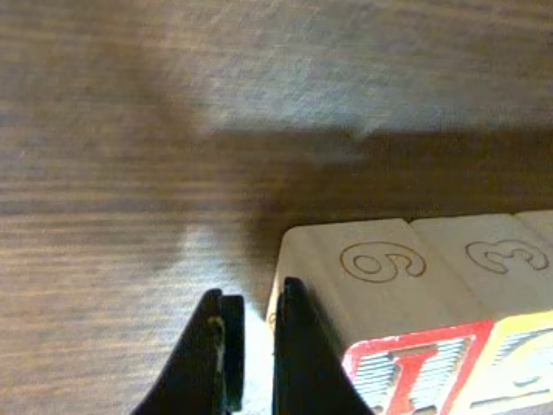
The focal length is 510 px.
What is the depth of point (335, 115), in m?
0.097
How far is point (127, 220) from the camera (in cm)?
9.6
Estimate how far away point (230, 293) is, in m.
0.112
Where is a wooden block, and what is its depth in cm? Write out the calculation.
Pixel: (411, 321)
Edge pixels: (300, 228), (461, 386)
Size in the image = sqrt((461 - 300)^2 + (386 - 228)^2) = 226 px
Real size: about 4.2 cm
Depth = focal length * real size / size in the image = 510 * 4.2 / 226 = 9.5 cm
